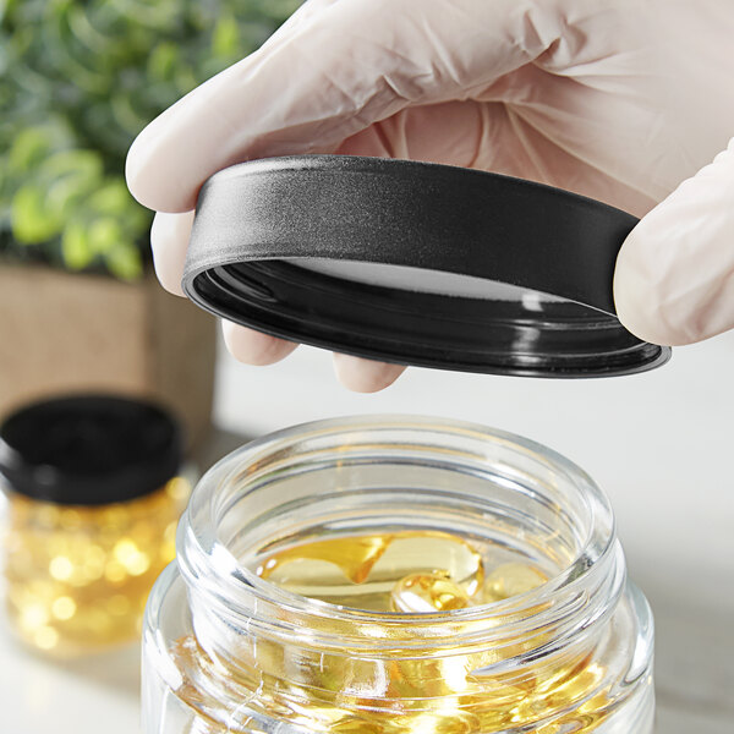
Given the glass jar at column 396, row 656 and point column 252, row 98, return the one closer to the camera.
glass jar at column 396, row 656
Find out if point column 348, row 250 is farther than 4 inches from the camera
Yes.
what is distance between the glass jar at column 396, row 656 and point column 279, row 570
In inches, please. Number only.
1.5
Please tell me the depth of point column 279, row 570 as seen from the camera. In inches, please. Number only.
9.9
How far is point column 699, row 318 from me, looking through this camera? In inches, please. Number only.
9.6
